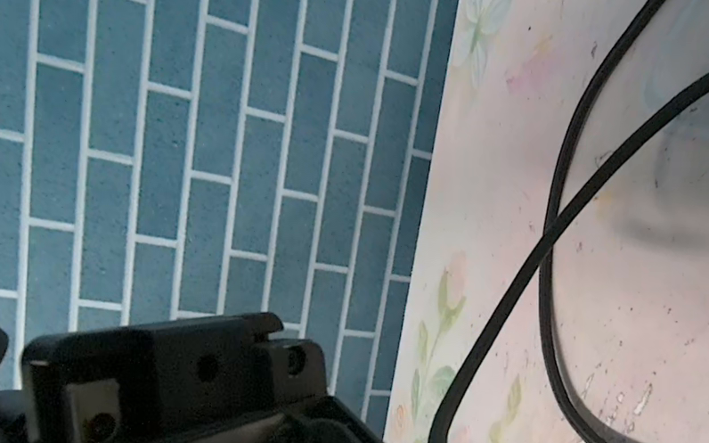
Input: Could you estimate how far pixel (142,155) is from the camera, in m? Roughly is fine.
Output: 0.60 metres.
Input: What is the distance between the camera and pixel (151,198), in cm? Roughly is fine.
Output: 60 centimetres.
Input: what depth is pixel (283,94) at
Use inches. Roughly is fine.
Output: 24 inches.
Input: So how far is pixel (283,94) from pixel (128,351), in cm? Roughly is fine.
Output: 51 centimetres.
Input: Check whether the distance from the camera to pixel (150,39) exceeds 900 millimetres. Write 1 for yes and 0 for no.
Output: 0
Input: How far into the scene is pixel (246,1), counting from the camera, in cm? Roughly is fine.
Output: 60 centimetres.
